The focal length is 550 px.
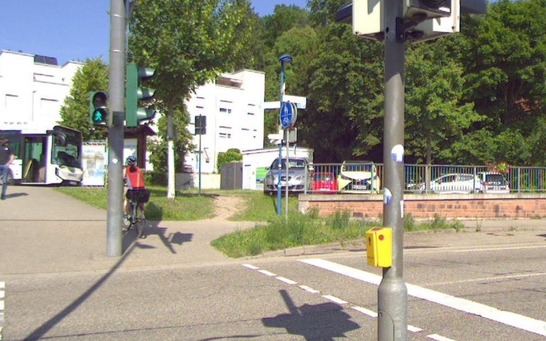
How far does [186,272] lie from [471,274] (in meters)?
4.18

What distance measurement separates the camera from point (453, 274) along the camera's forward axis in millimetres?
7927

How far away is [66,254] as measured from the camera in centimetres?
949

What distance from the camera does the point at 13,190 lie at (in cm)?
1771

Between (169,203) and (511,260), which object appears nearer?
(511,260)

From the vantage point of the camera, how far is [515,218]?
675 inches

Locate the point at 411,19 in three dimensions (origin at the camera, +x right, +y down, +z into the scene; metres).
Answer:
(0.74, -0.77, 2.86)

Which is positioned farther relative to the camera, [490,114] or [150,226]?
[490,114]

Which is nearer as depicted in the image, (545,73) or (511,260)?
(511,260)

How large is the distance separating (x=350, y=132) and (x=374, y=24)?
3989 cm

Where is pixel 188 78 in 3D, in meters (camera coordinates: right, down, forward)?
(-2.53, -2.71, 17.11)

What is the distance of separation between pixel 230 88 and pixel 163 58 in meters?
45.8

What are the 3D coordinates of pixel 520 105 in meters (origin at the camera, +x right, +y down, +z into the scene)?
(17.51, -4.42, 37.08)

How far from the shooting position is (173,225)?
13024mm

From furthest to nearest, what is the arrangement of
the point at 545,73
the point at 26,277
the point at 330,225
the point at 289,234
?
1. the point at 545,73
2. the point at 330,225
3. the point at 289,234
4. the point at 26,277

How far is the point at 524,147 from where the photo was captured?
3193cm

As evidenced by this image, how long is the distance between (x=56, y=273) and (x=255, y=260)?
2978 mm

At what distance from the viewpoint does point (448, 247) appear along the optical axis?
1105cm

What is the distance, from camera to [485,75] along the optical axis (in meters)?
33.8

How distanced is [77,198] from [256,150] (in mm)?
31222

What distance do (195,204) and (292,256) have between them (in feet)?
26.2

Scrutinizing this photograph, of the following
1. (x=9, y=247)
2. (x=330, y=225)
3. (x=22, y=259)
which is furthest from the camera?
(x=330, y=225)

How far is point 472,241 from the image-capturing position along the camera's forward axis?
1217cm
